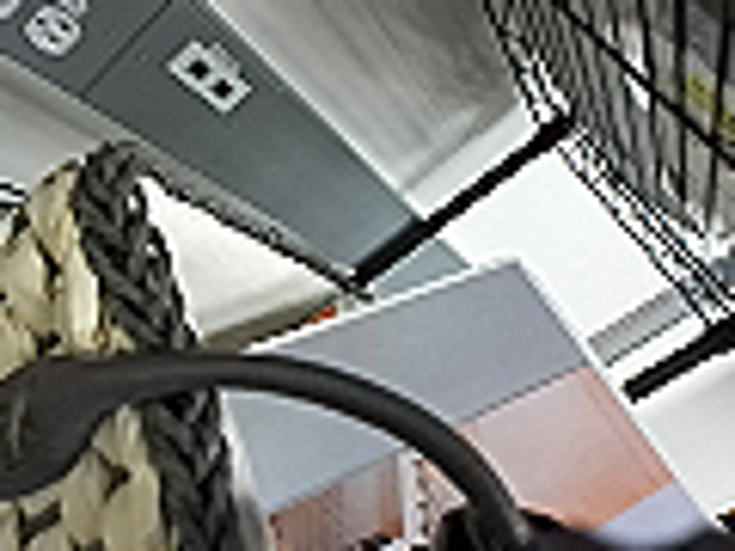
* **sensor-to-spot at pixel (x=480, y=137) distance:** 0.769 m
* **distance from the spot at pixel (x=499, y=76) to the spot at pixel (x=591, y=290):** 0.779 m
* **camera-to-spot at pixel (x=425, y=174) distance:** 0.780 m
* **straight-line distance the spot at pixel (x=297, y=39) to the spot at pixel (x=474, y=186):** 0.313 m
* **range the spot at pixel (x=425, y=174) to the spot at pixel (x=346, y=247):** 0.155 m
